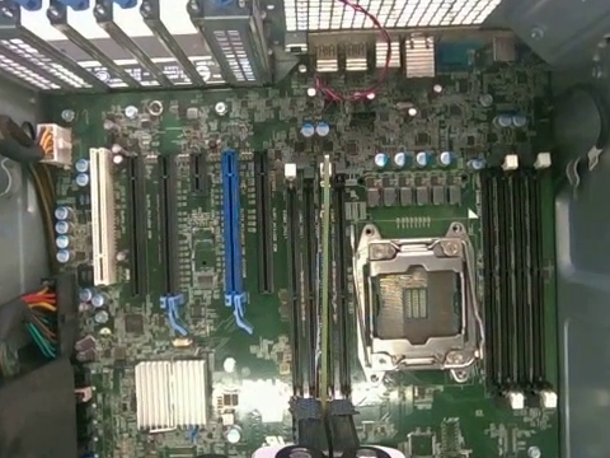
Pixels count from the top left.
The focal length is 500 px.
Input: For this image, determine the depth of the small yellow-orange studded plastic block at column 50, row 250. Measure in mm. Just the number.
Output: Not found.
